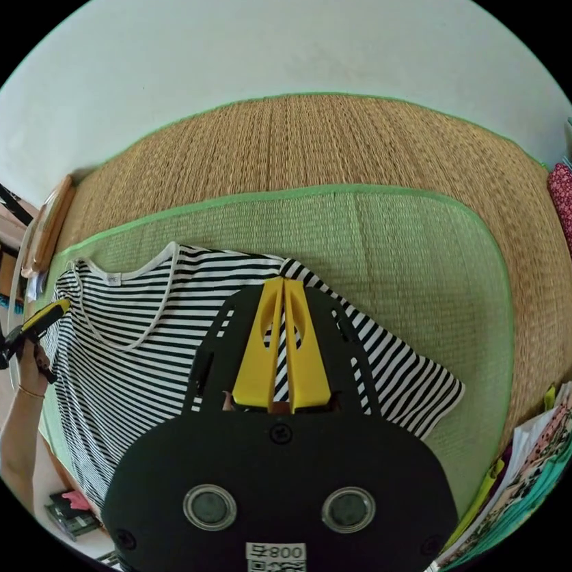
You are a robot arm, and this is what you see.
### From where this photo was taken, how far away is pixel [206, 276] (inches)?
That's 9.4 inches.

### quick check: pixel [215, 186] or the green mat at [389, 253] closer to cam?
The green mat at [389, 253] is closer to the camera.

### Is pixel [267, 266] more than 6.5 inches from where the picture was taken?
yes

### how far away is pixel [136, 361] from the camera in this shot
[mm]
I'd say 230 millimeters.

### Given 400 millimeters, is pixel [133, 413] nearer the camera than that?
yes

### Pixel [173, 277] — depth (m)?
Approximately 0.236 meters.

